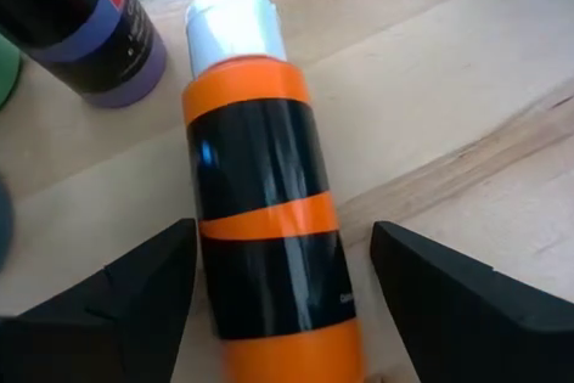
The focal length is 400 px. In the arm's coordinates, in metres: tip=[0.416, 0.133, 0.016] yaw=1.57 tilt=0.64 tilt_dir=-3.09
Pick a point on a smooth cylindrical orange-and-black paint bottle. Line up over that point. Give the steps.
Smooth cylindrical orange-and-black paint bottle: at (275, 263)
Spot straight below the gripper: (286, 236)
Gap right in the picture ≈ -0.004 m
Gap up in the picture ≈ -0.009 m
Picture right, in the arm's axes = (cos(yaw), sin(yaw)) = (cos(1.57), sin(1.57)) = (0.001, 1.000)
Picture up, in the arm's axes = (-sin(yaw), cos(yaw)) = (-1.000, 0.001)
Move = gap right × picture right + gap up × picture up = -0.004 × (0.001, 1.000) + (-0.009) × (-1.000, 0.001) = (0.009, -0.004) m
New position = tip + move = (0.416, 0.133) + (0.009, -0.004) = (0.425, 0.129) m
Length of the move = √(0.009² + (-0.004)²) = 0.010 m
Lined up before the move (within 0.02 m)? 0.010 < 0.02, so yes
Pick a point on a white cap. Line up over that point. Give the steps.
White cap: at (231, 20)
Spot straight below the gripper: (286, 236)
Gap right in the picture ≈ -0.013 m
Gap up in the picture ≈ 0.049 m
Picture right, in the arm's axes = (cos(yaw), sin(yaw)) = (cos(1.57), sin(1.57)) = (0.001, 1.000)
Picture up, in the arm's axes = (-sin(yaw), cos(yaw)) = (-1.000, 0.001)
Move = gap right × picture right + gap up × picture up = -0.013 × (0.001, 1.000) + 0.049 × (-1.000, 0.001) = (-0.049, -0.013) m
New position = tip + move = (0.416, 0.133) + (-0.049, -0.013) = (0.367, 0.120) m
Length of the move = √((-0.049)² + (-0.013)²) = 0.051 m
Lined up before the move (within 0.02 m)? 0.051 ≥ 0.02, so no
